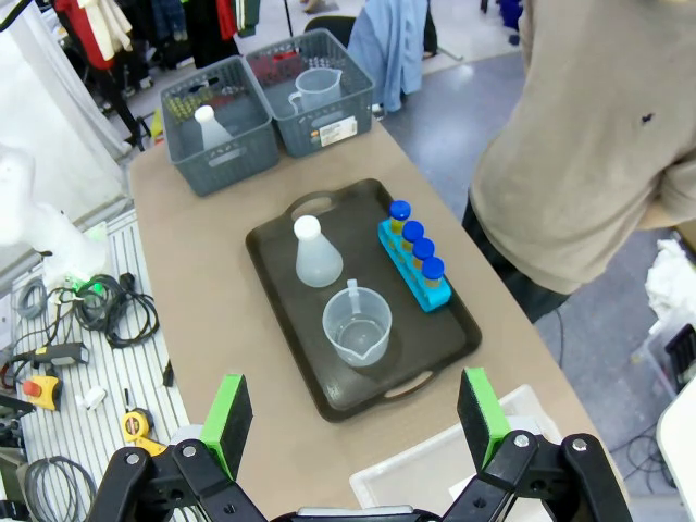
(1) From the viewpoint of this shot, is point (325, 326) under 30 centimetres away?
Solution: Nope
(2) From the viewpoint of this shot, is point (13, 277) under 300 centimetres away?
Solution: Yep
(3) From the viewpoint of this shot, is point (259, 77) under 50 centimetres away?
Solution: Nope
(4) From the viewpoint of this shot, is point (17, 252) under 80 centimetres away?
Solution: Nope
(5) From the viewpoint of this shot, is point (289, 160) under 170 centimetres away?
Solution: Yep
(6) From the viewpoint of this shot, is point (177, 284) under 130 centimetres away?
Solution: Yep
